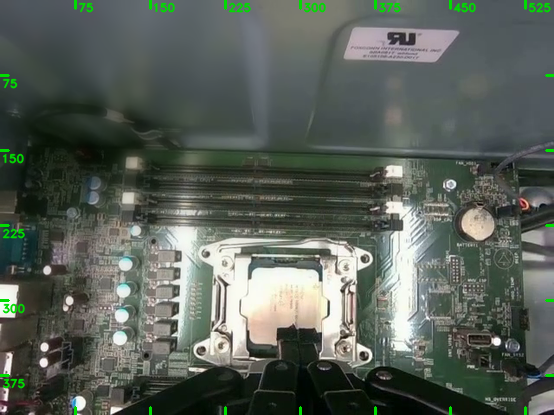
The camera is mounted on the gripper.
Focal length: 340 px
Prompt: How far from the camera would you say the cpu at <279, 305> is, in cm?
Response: approx. 19.5 centimeters

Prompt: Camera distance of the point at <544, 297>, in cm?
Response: approx. 21.8 centimeters

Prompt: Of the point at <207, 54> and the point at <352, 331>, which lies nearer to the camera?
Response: the point at <207, 54>

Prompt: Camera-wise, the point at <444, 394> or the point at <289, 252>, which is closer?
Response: the point at <444, 394>

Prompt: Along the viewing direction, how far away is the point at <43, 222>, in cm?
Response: approx. 20.8 centimeters

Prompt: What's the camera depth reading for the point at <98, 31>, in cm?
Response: approx. 10.8 centimeters

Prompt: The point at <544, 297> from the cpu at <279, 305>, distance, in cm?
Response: approx. 17.2 centimeters

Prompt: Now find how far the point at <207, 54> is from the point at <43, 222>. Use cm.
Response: approx. 16.0 centimeters

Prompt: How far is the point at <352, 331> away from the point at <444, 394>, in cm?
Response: approx. 10.1 centimeters

